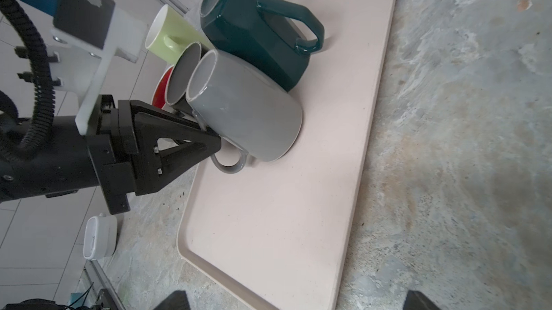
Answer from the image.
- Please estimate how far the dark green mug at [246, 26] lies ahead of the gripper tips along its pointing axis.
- Around 20.6 cm
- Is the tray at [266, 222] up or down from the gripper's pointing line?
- Down
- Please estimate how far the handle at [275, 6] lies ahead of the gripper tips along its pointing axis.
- Around 20.7 cm
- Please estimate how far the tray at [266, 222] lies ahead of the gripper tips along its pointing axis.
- Around 14.5 cm
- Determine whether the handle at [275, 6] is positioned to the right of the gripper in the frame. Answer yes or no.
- No
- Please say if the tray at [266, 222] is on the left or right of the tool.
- Left
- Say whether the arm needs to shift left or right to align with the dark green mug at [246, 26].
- Left
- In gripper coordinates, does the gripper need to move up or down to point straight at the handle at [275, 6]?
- Up
